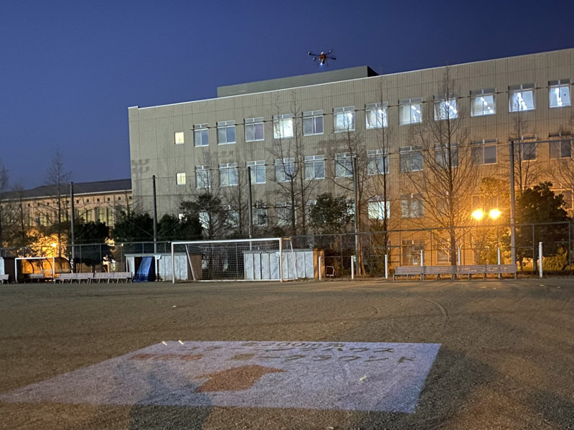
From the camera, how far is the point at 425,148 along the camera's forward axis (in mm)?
38438

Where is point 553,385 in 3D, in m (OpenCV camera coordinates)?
(3.01, 1.93, 6.42)

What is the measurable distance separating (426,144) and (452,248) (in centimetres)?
981

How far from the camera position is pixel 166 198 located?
158ft

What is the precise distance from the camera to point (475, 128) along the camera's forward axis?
40.1 meters

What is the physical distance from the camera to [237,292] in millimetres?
22500

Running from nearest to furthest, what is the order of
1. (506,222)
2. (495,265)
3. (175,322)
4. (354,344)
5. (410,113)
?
1. (354,344)
2. (175,322)
3. (495,265)
4. (506,222)
5. (410,113)

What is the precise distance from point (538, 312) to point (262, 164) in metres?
35.1

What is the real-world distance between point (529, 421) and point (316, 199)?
36.2m

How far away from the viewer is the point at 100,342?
10555 mm

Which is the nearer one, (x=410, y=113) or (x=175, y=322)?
(x=175, y=322)

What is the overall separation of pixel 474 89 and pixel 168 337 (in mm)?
34957

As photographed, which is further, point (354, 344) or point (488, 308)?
point (488, 308)

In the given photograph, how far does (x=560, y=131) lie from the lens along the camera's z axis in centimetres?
3812

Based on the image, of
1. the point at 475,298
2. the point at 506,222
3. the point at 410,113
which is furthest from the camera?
the point at 410,113

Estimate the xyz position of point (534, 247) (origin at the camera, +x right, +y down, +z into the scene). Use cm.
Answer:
(1203, 157, 2766)

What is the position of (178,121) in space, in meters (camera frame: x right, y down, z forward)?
(-9.41, -8.07, 49.16)

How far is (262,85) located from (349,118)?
9.83 meters

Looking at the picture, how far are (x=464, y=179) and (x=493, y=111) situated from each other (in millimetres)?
6106

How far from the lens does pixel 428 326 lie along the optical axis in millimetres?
11273

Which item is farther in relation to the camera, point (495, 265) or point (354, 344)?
point (495, 265)

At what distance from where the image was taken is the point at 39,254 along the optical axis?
1780 inches

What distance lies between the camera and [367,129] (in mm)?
42875
